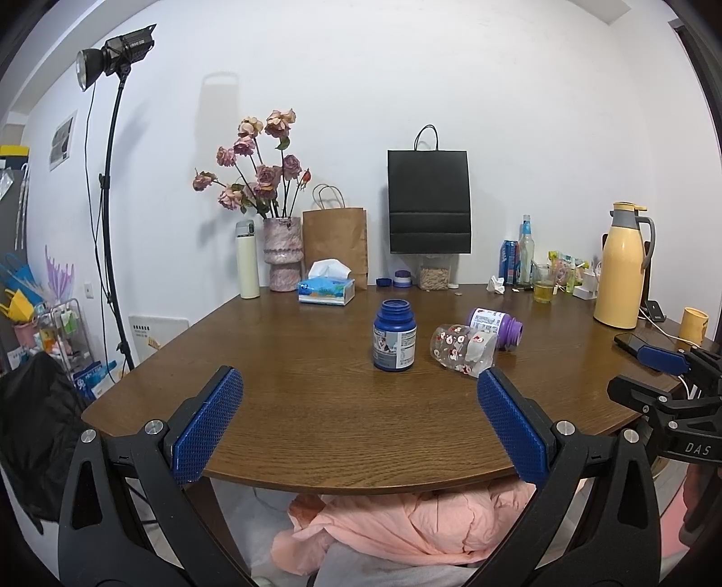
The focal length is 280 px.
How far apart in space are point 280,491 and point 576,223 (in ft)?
4.274

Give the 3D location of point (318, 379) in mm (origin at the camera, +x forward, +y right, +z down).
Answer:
(379, -57, 131)

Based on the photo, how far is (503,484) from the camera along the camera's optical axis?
0.238 meters

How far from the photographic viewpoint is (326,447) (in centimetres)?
24.9

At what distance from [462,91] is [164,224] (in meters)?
1.294

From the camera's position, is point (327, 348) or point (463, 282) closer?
point (327, 348)

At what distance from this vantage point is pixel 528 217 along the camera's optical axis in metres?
0.872

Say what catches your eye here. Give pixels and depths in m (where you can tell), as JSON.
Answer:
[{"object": "purple jar", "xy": [497, 325]}, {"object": "brown table", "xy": [293, 407], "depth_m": 0.316}, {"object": "blue jar", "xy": [394, 337], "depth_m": 0.382}, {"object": "clear glass cup", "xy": [463, 350]}]

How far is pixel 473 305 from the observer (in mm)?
703

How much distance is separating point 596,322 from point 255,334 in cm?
82.4

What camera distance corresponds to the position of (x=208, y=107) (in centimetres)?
82.2

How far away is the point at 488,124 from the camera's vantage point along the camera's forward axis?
0.824 meters

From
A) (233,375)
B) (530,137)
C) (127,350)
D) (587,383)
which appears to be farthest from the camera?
(530,137)

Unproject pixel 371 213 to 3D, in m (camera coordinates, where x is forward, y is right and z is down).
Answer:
(0.921, 0.043, -0.250)

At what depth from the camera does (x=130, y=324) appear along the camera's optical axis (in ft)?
3.386

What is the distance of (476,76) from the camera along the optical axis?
77.2 cm

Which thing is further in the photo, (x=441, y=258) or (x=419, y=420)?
(x=441, y=258)

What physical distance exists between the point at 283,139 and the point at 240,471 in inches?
28.01
